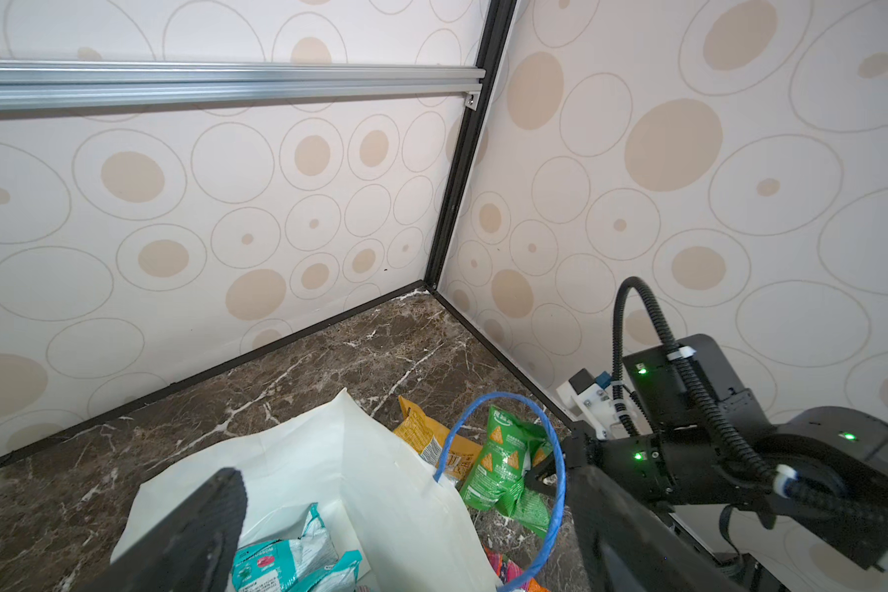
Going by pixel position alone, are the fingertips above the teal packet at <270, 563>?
Yes.

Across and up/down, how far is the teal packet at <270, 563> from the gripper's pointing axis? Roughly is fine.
The in-plane displacement from the gripper axis to the teal packet at <270, 563> amounts to 15 centimeters to the left and 33 centimeters down.

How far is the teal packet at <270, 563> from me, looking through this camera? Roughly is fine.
Its depth is about 37 centimeters.

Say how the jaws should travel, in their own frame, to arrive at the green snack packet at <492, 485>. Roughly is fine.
In the end effector's own frame, reaching the green snack packet at <492, 485> takes a move of 11 centimeters to the right, 29 centimeters down and 21 centimeters forward.

